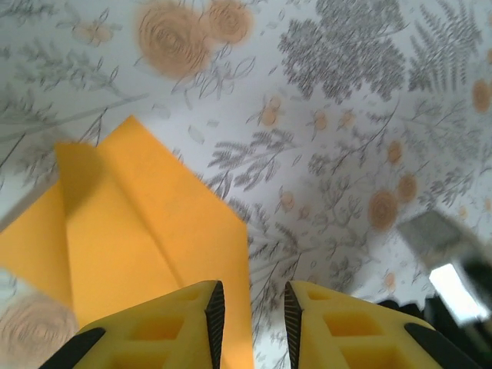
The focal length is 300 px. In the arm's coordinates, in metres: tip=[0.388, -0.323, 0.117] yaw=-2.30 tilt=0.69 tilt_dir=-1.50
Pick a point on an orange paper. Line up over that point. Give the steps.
Orange paper: pixel (149, 234)
Spot straight below the gripper: (172, 246)
Gap right in the picture ~ -0.013 m
Gap up in the picture ~ 0.009 m
Picture right, in the arm's axes = (cos(yaw), sin(yaw)) = (cos(-2.30), sin(-2.30)) = (-0.666, -0.746)
Picture up, in the arm's axes = (-sin(yaw), cos(yaw)) = (0.746, -0.666)
Move = gap right * picture right + gap up * picture up = -0.013 * (-0.666, -0.746) + 0.009 * (0.746, -0.666) = (0.015, 0.004) m
New position = tip + move = (0.388, -0.323) + (0.015, 0.004) = (0.403, -0.319) m
Length of the move = sqrt(0.015**2 + 0.004**2) = 0.016 m
Lined up before the move (within 0.02 m)? 0.016 < 0.02, so yes
